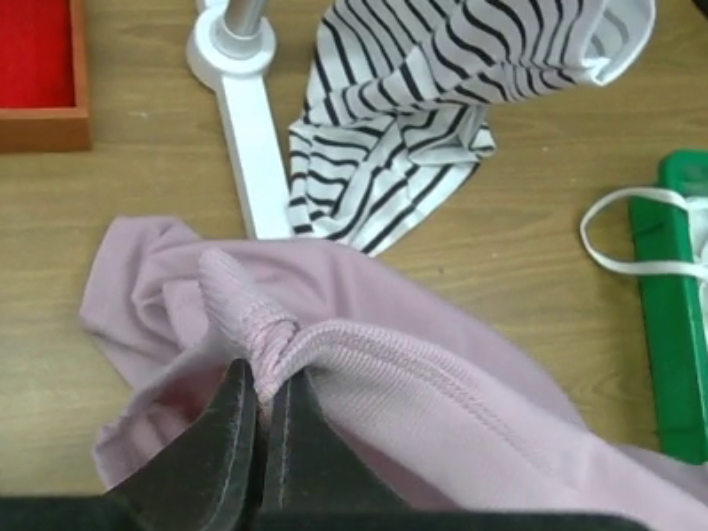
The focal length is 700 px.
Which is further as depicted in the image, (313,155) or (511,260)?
(511,260)

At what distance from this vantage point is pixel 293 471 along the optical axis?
0.278ft

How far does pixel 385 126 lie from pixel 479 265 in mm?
122

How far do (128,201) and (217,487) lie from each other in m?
0.401

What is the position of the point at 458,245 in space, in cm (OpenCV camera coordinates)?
(7.6, -1.4, 51.7)

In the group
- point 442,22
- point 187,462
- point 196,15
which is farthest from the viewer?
point 196,15

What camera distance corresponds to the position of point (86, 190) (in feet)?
1.457

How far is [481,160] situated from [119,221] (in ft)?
0.894

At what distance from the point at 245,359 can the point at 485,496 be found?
0.072 m

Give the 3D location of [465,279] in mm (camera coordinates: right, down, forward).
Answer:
(80, 11, 511)

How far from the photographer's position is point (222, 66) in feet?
1.523

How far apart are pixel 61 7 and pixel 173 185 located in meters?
0.128

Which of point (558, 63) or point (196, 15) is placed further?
point (196, 15)

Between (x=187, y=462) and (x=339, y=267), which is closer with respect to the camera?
(x=187, y=462)

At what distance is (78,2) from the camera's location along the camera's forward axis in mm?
426

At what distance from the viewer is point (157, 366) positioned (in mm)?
422

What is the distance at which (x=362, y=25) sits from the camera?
18.71 inches

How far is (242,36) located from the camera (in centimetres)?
45.6

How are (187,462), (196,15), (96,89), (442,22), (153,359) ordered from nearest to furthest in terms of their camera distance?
(187,462) → (442,22) → (153,359) → (96,89) → (196,15)

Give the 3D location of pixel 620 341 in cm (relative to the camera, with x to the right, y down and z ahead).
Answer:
(20.0, 5.8, 53.7)

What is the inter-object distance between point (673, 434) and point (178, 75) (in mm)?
434

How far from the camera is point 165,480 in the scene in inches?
3.19

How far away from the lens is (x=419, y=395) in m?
0.159
